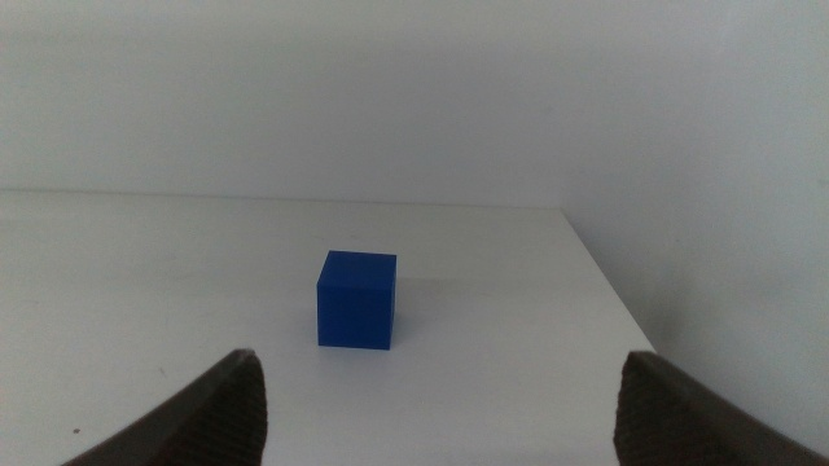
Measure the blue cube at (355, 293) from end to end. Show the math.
Actual size ≈ 6.9 cm
Opposite edges: (352, 346), (358, 252)
Apparent size = sqrt((358 - 352)^2 + (346 - 252)^2) = 94 px
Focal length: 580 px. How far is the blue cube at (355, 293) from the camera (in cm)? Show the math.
Depth = focal length * actual size / apparent size = 580 * 6.9 / 94 = 42.6 cm
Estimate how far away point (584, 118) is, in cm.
63.8
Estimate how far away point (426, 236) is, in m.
0.590
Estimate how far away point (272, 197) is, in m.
0.659
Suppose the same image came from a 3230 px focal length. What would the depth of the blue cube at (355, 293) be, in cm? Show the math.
Depth = focal length * actual size / apparent size = 3230 * 6.9 / 94 = 237.1 cm
